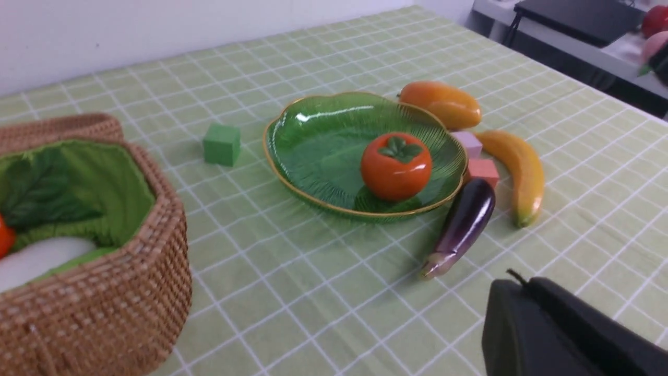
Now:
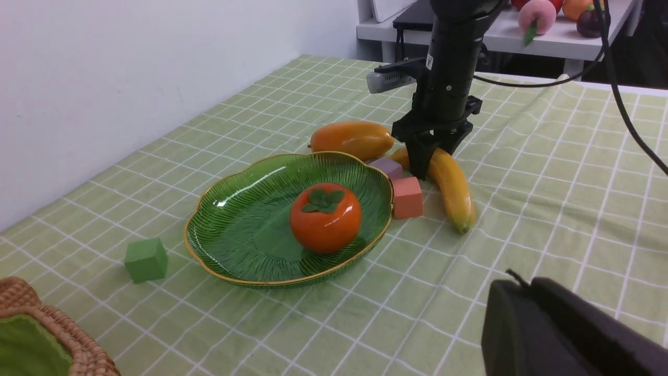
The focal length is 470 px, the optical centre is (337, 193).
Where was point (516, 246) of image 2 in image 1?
[569, 261]
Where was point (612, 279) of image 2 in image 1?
[651, 325]
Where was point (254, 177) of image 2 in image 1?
[339, 106]
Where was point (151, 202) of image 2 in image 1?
[237, 95]
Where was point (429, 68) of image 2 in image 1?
moved
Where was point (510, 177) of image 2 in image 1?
[588, 197]
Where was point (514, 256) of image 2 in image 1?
[563, 270]
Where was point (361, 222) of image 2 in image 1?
[426, 183]
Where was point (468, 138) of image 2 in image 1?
[559, 144]
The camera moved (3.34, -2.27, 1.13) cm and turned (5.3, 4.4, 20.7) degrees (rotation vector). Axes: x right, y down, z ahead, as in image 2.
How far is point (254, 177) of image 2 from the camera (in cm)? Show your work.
In image 1: (339, 106)
Lens distortion: small
With the camera's turn undone = (339, 106) rotated by (-5.3, -4.4, -20.7) degrees = (281, 160)
Shift in x = 281 - 254 = 27 px
Pixels from centre = 281 - 337 = -56 px
Depth = (focal length * move right - pixels from centre * move ahead) / shift = (470 * 3.34 - (-56) * 1.13) / 27 = (1569.8 - (-63.28)) / 27 = 1633.08 / 27 = 60.5 cm
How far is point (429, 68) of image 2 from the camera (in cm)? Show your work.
In image 1: it moved, so can't triangulate
Depth ≈ 52.3 cm
